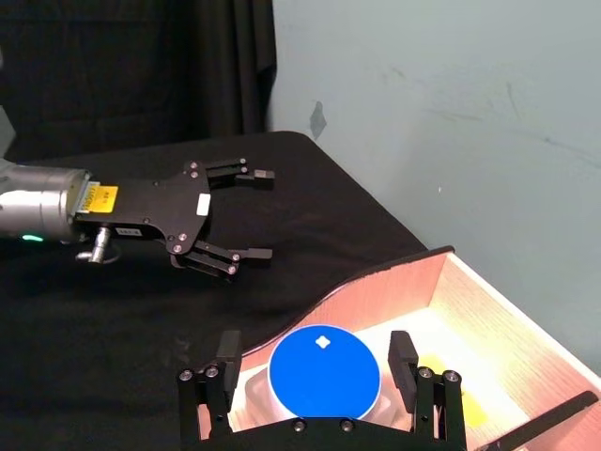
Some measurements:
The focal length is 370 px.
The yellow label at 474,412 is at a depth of 21.6 cm.
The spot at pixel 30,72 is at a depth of 68.4 cm.
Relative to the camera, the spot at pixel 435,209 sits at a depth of 45.6 cm.
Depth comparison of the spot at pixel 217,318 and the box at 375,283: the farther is the spot at pixel 217,318.
